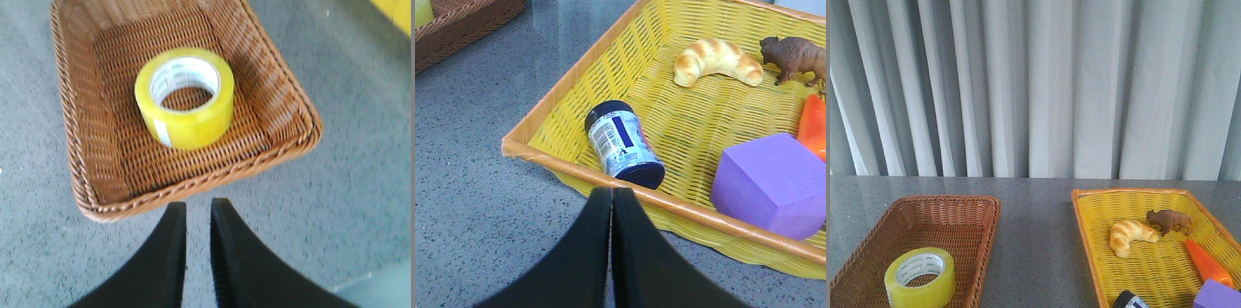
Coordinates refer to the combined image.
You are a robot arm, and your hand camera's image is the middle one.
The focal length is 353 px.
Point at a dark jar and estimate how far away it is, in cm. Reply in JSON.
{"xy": [623, 144], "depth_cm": 26.6}
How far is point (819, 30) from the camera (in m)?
0.479
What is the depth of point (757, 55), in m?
0.494
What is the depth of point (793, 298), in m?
0.253
